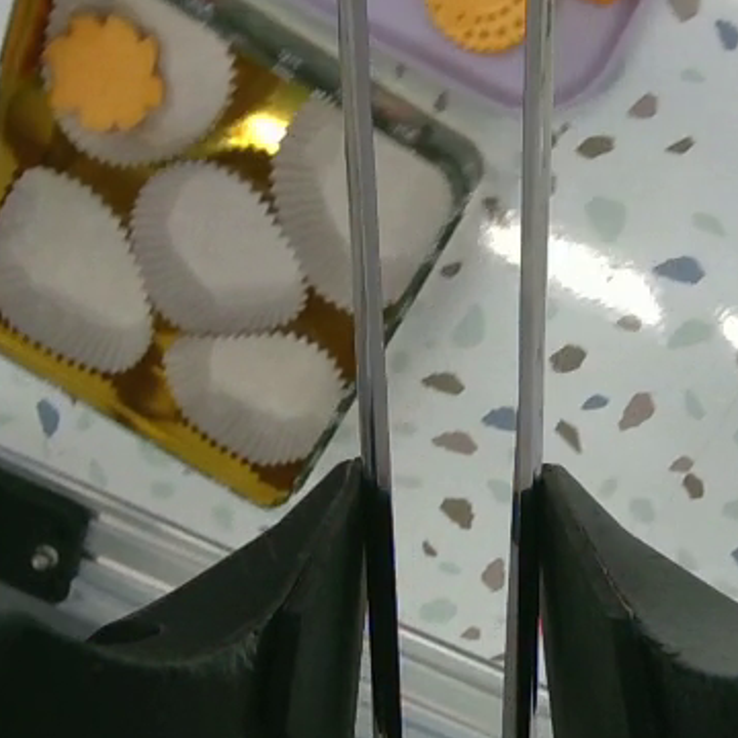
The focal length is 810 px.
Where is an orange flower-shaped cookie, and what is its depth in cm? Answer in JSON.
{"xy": [105, 80], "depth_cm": 31.2}
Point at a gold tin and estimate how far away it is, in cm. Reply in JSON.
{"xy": [283, 66], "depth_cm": 27.0}
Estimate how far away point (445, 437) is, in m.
0.380
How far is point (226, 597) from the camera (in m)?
0.085
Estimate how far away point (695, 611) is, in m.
0.080
